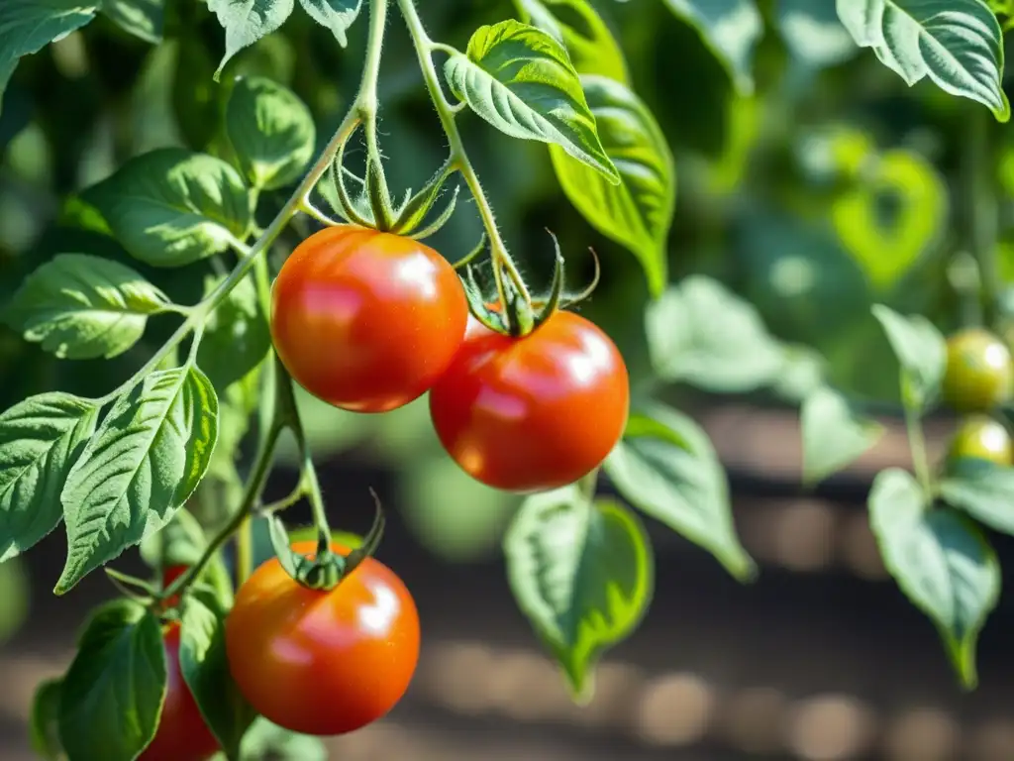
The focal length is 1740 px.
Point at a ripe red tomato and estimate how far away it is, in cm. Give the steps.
Position in the image: (532, 403)
Endpoints: (436, 431), (627, 377)
Span in pixels = sqrt((627 - 436)^2 + (431 - 377)^2) = 198 px
Real span ≈ 6.4 cm
Depth = focal length * real span / span in pixels = 1740 * 6.4 / 198 = 56.2 cm
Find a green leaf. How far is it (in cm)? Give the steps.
Position in the image: (138, 469)
Endpoints: (54, 591), (203, 374)
Span in pixels = sqrt((203 - 54)^2 + (591 - 374)^2) = 263 px
Real span ≈ 7.6 cm
Depth = focal length * real span / span in pixels = 1740 * 7.6 / 263 = 50.3 cm
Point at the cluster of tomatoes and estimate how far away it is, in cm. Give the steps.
Position in the image: (448, 353)
Endpoints: (280, 277), (615, 441)
Span in pixels = sqrt((615 - 280)^2 + (441 - 277)^2) = 373 px
Real span ≈ 11.4 cm
Depth = focal length * real span / span in pixels = 1740 * 11.4 / 373 = 53.2 cm
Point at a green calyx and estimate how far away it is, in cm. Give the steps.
Position in the image: (516, 298)
Endpoints: (467, 299), (593, 290)
Span in pixels = sqrt((593 - 467)^2 + (299 - 290)^2) = 126 px
Real span ≈ 4.1 cm
Depth = focal length * real span / span in pixels = 1740 * 4.1 / 126 = 56.6 cm
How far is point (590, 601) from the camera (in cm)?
66.8
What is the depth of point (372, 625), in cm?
56.6
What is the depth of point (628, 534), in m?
0.68
